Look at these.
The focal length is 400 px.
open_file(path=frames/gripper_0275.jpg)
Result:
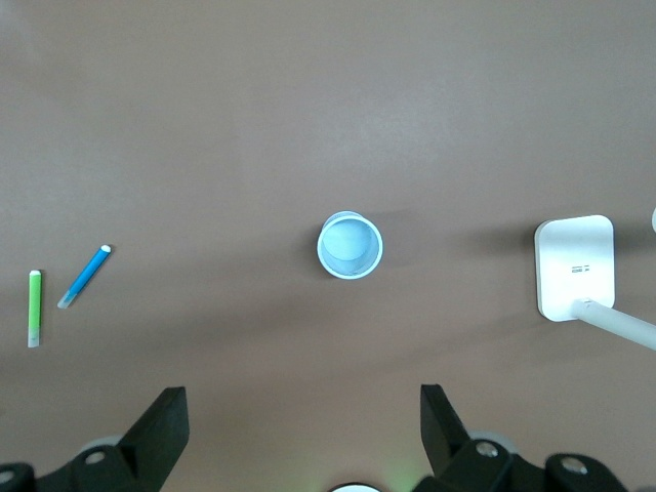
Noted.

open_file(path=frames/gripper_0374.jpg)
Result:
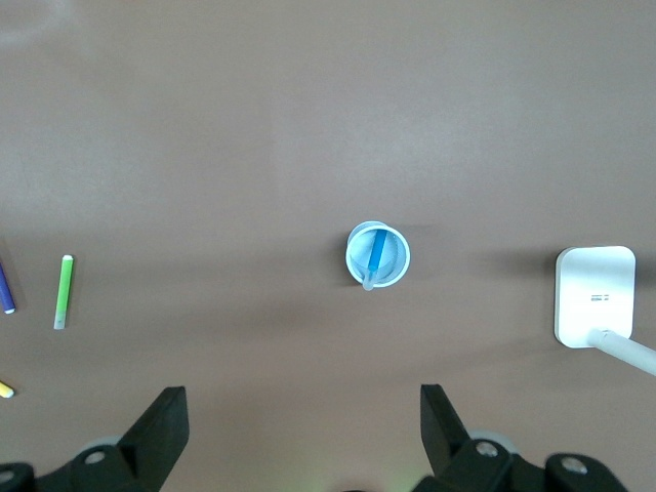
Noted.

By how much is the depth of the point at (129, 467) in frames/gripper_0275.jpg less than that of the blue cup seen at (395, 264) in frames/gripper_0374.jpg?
19.7 in.
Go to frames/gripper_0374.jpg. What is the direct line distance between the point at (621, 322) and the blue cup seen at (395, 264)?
15.6 in.
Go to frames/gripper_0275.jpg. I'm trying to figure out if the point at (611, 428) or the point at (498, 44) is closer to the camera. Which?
The point at (498, 44).
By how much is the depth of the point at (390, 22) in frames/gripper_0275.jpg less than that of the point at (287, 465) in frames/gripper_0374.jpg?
5.0 in.
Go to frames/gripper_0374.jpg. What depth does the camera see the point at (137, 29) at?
24.6 in.
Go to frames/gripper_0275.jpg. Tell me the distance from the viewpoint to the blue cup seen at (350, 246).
25.2 in.
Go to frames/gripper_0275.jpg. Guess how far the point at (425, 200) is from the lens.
25.1 in.
